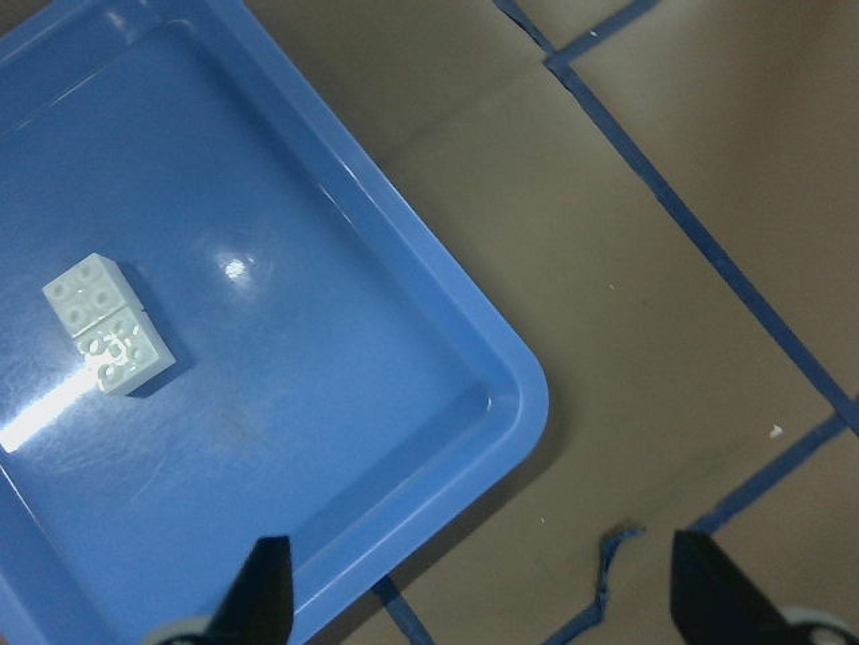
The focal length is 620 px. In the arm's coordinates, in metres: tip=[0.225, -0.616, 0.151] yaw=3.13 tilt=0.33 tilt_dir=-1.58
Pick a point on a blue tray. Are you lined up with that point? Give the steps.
Blue tray: at (346, 395)
Spot straight below the gripper: (461, 509)
Error right in the image ~ -0.057 m
Error up in the image ~ 0.054 m
Image right, in the arm's axes = (cos(yaw), sin(yaw)) = (cos(3.13), sin(3.13)) = (-1.000, 0.012)
Image up, in the arm's axes = (-sin(yaw), cos(yaw)) = (-0.012, -1.000)
Move = error right * image right + error up * image up = -0.057 * (-1.000, 0.012) + 0.054 * (-0.012, -1.000) = (0.056, -0.055) m
Goal = tip + move = (0.225, -0.616) + (0.056, -0.055) = (0.281, -0.671) m
Length of the move = sqrt(0.056**2 + (-0.055)**2) = 0.078 m
Lined up (within 0.02 m)? 0.078 >= 0.02, so no
